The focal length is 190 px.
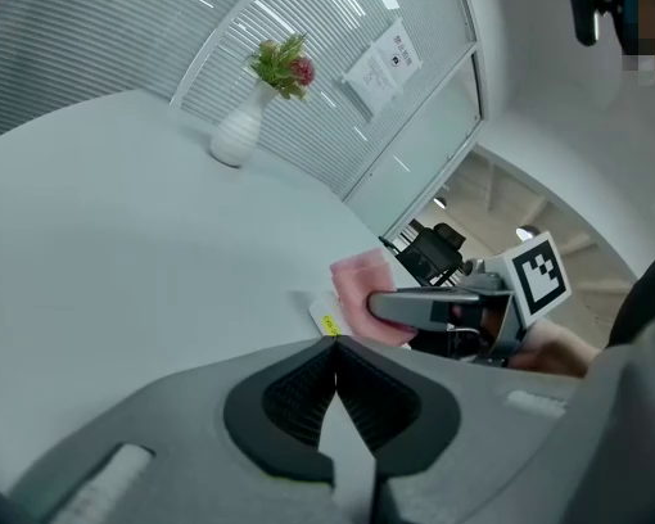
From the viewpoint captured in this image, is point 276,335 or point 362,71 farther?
point 362,71

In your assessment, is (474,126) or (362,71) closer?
(362,71)

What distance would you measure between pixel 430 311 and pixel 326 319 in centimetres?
10.6

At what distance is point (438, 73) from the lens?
33.39 inches

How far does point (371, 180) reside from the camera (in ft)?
4.624

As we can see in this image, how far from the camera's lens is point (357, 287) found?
0.197 metres

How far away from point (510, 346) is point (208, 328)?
243 mm

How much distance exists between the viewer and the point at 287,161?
0.919 meters

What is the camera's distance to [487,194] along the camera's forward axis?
354.9 centimetres

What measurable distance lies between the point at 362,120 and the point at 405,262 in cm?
139.8

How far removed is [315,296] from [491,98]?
258.5 cm

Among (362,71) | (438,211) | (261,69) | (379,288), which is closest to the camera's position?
(379,288)

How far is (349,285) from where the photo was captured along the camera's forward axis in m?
0.198

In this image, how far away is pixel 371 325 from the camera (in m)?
0.189

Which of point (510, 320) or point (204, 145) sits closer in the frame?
point (510, 320)

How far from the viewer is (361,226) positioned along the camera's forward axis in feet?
2.642

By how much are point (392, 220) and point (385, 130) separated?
102.2 centimetres

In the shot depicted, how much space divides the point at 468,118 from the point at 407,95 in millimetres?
1096

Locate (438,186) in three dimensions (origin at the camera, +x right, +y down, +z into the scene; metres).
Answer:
(1.212, -0.807, 1.811)

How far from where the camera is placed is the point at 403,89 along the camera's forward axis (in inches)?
34.25

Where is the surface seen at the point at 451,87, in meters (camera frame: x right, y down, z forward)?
(1.015, -1.426, 1.035)

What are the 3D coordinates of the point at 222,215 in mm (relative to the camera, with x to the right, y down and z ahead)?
(-149, -64, 253)

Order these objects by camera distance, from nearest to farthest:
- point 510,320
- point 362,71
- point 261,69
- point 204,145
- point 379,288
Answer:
point 510,320, point 379,288, point 261,69, point 204,145, point 362,71
